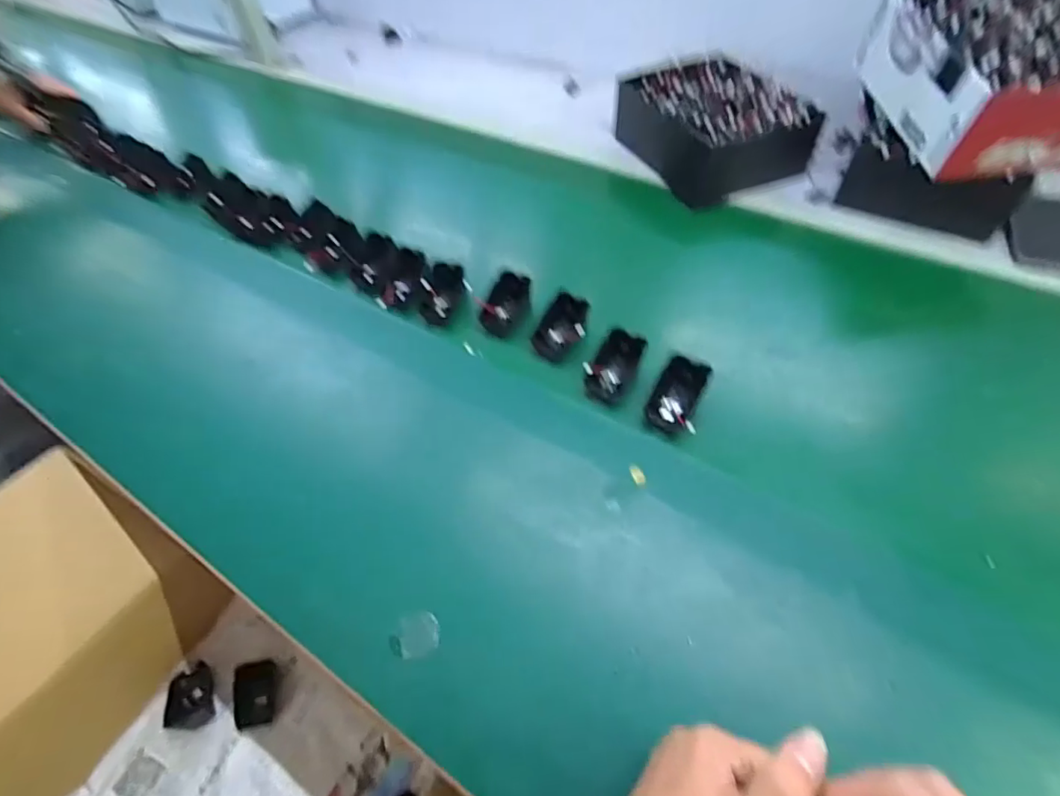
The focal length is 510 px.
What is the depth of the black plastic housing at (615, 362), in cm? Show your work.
Opposite edges: (625, 330), (594, 400)
Real size ≈ 7.6 cm
Apparent size = √((625 - 594)² + (400 - 330)²) = 77 px
Depth = focal length · real size / apparent size = 510 · 7.6 / 77 = 50.3 cm
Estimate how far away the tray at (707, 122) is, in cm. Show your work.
Opposite edges: (615, 131), (821, 131)
Real size ≈ 28.8 cm
Apparent size = 821 - 615 = 206 px
Depth = focal length · real size / apparent size = 510 · 28.8 / 206 = 71.3 cm
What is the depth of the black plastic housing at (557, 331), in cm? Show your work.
Opposite edges: (581, 297), (543, 359)
Real size ≈ 7.6 cm
Apparent size = √((581 - 543)² + (359 - 297)²) = 73 px
Depth = focal length · real size / apparent size = 510 · 7.6 / 73 = 53.1 cm
